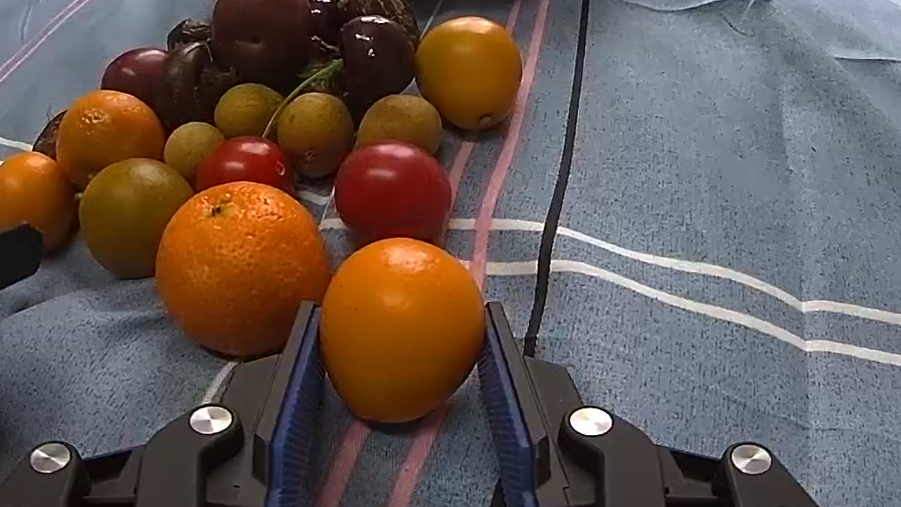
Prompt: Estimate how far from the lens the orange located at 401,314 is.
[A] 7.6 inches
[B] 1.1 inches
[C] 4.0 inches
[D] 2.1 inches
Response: [C]

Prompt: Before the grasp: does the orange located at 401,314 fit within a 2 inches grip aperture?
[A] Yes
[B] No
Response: [A]

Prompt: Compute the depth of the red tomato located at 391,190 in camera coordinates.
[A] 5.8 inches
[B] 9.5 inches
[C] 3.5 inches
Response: [A]

